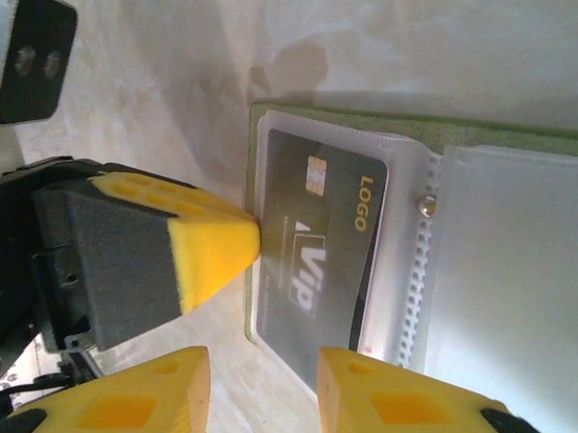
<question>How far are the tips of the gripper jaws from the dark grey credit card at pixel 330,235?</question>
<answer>Close to 0.050 m.</answer>
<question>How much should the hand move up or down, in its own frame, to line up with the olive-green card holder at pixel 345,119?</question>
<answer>It's 0.042 m up in the gripper's frame.</answer>
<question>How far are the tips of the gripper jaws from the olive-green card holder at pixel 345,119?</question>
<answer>Close to 0.078 m.</answer>
